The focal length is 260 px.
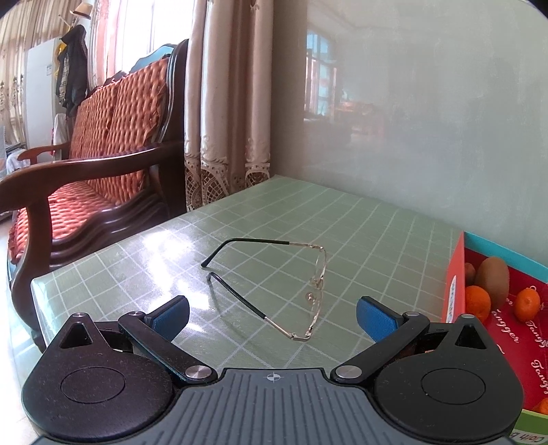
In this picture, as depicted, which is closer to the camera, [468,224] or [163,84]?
[468,224]

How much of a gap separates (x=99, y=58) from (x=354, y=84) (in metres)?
1.686

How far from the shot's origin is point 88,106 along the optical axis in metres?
1.043

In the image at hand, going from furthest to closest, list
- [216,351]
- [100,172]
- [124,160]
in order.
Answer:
[124,160] > [100,172] > [216,351]

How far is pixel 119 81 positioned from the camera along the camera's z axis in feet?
2.595

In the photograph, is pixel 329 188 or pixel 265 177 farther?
pixel 265 177

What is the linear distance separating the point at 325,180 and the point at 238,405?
0.560 meters

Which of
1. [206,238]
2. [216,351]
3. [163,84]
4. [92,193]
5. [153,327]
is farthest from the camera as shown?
[92,193]

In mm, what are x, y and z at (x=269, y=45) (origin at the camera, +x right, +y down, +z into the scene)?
(-9, -426, 451)

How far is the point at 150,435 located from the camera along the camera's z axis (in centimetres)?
3.5

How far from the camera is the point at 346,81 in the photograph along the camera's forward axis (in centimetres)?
44.8

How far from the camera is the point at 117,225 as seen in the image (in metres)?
0.584

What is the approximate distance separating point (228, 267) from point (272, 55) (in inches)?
21.23

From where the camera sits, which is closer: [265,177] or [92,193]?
[265,177]

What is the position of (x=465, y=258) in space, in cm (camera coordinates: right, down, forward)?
(24.5, 2.8, 26.0)

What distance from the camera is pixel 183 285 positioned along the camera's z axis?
9.37 inches

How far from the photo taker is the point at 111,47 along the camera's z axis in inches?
42.84

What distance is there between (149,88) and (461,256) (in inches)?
33.07

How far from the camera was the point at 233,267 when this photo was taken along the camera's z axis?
270mm

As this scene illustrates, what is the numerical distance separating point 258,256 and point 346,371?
0.234 m

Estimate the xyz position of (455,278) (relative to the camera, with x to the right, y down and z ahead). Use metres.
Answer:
(0.177, 0.041, 0.203)

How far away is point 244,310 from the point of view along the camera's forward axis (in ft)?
0.710

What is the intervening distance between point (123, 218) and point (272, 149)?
43.3 centimetres
